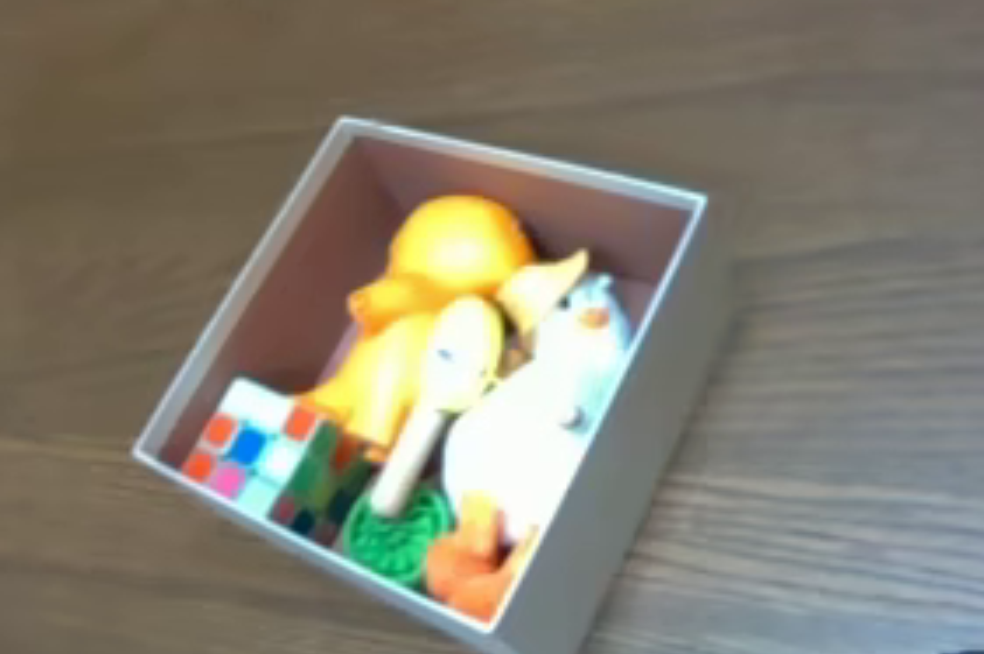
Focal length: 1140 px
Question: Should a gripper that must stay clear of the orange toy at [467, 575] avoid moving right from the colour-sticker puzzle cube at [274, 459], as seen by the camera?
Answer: yes

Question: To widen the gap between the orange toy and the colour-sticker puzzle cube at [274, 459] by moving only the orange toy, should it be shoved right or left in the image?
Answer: right

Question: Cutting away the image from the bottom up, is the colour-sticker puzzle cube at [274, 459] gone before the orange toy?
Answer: no

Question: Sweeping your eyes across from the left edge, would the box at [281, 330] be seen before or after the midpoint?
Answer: before

